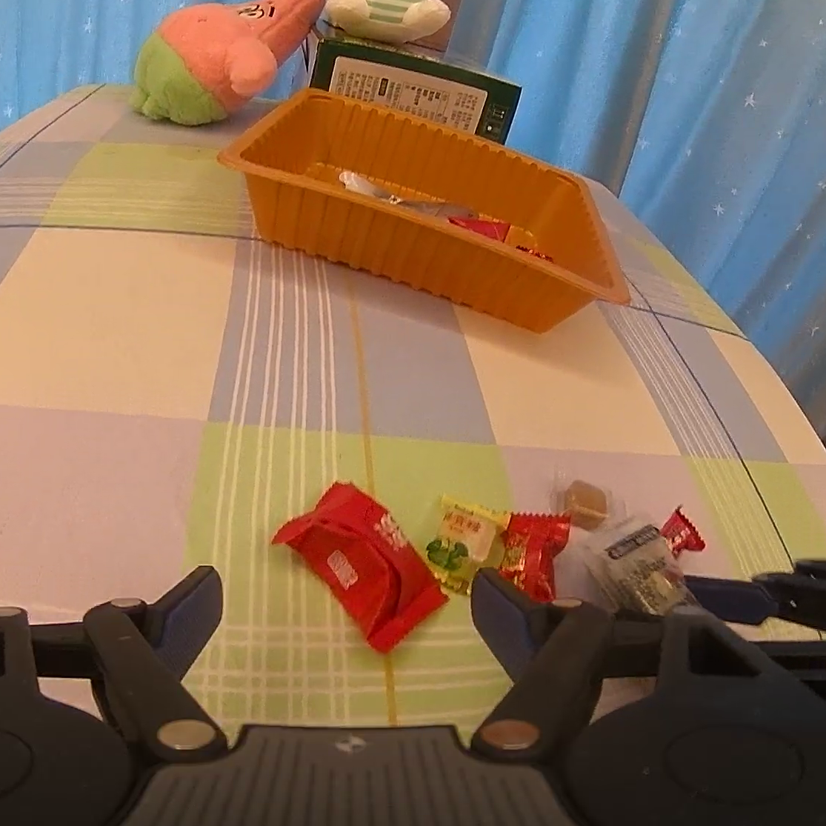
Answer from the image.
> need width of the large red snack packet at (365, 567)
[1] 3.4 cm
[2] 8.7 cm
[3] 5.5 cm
1
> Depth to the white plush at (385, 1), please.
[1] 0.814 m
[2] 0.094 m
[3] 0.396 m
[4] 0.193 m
3
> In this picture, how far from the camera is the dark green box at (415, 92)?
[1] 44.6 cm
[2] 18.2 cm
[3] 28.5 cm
1
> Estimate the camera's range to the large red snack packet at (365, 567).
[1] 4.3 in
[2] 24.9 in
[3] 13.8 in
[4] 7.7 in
4
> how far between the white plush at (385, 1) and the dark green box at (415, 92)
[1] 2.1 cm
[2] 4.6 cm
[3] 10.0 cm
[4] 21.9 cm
3
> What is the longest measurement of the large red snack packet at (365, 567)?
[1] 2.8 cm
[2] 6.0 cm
2
